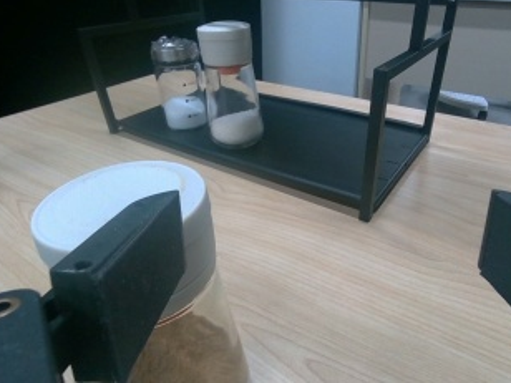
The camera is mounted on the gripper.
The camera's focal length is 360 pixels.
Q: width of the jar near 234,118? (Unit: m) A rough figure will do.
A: 0.06 meters
